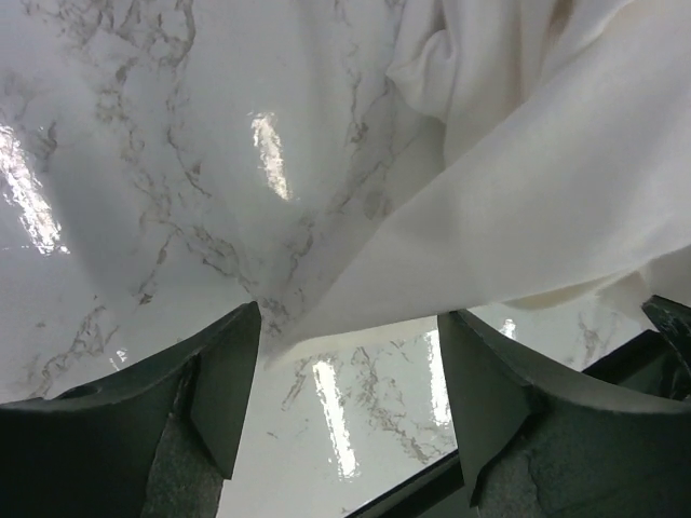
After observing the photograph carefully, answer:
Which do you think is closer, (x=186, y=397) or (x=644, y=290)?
(x=186, y=397)

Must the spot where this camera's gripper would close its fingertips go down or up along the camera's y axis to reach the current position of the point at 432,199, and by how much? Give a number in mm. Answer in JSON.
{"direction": "up", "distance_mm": 38}

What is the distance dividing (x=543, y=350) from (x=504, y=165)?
0.611 ft

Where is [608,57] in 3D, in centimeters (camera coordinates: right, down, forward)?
(6.6, -5.2, 10.8)

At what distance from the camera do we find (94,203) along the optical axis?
0.128m

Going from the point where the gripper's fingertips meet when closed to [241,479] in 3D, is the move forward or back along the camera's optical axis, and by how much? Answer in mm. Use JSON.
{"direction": "forward", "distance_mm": 40}

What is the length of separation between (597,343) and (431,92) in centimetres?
23.2

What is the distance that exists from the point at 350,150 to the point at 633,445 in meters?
0.134

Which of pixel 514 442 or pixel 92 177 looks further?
pixel 92 177

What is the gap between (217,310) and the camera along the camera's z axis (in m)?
0.158

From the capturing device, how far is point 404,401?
22.2 centimetres

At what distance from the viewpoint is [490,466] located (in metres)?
0.097

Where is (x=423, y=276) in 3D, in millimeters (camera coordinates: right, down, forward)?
(24, 5, 140)

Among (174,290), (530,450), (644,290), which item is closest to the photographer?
(530,450)

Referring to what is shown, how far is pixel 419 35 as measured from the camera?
159 millimetres

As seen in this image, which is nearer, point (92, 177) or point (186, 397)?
point (186, 397)

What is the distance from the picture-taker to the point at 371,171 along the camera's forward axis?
0.554 ft

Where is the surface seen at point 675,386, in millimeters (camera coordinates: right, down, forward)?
(276, 108, 357)

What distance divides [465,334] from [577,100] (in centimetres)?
7.0

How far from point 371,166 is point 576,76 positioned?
78mm

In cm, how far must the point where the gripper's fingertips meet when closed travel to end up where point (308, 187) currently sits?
4.9

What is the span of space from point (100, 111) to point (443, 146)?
127 mm

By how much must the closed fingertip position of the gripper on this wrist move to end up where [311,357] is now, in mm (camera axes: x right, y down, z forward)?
(-16, 24, 36)

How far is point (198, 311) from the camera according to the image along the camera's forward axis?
0.507 feet

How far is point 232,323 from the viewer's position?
120 millimetres

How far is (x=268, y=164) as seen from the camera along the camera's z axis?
149mm

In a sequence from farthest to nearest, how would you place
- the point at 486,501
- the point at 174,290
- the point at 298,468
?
1. the point at 298,468
2. the point at 174,290
3. the point at 486,501
